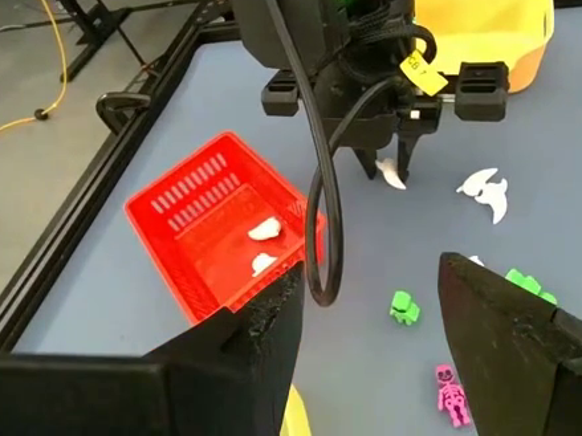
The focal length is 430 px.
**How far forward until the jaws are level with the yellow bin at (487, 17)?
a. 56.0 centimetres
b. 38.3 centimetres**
b

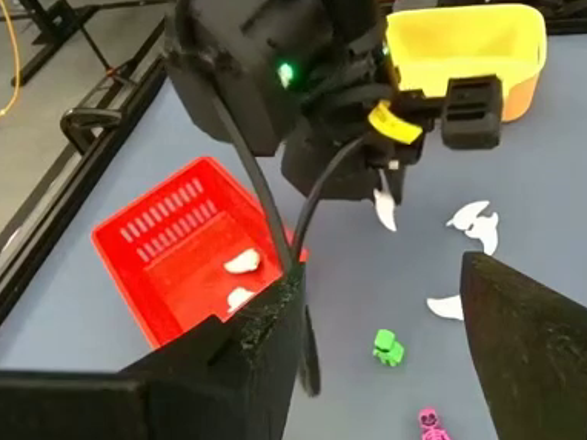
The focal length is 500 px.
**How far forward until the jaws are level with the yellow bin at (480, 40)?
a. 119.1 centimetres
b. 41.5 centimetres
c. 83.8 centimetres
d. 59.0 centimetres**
b

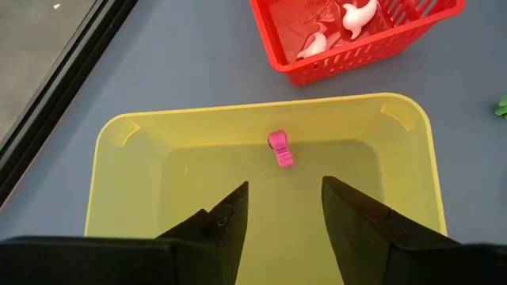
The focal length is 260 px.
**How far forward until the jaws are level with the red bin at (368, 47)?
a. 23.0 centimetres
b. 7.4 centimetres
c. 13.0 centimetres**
b

